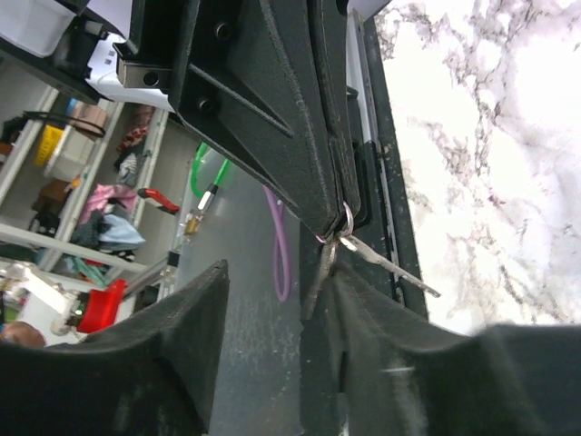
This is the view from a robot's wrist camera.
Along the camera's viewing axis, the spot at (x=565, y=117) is 27cm out.
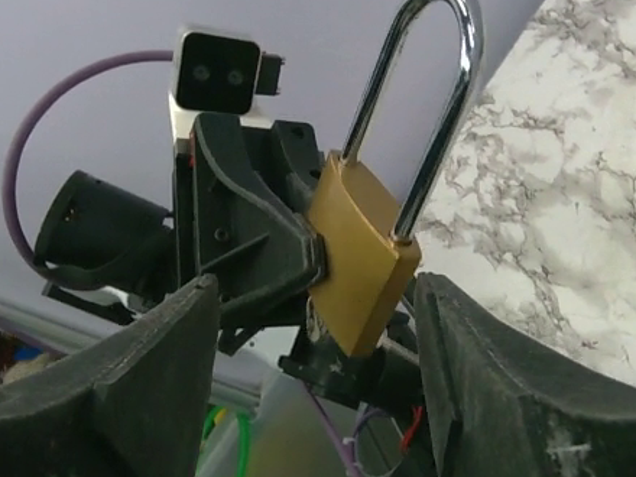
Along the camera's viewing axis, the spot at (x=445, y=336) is 11cm out.
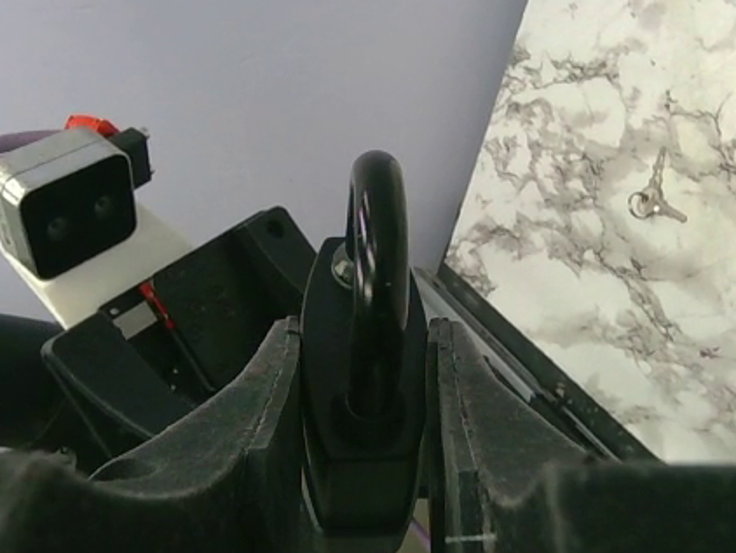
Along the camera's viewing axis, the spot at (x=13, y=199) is 22cm out.
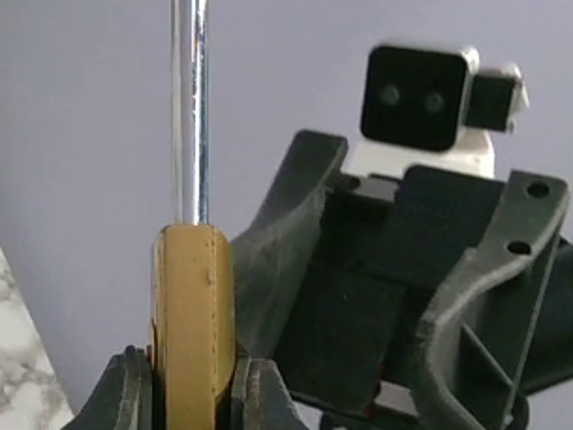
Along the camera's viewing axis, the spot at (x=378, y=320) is 26cm out.
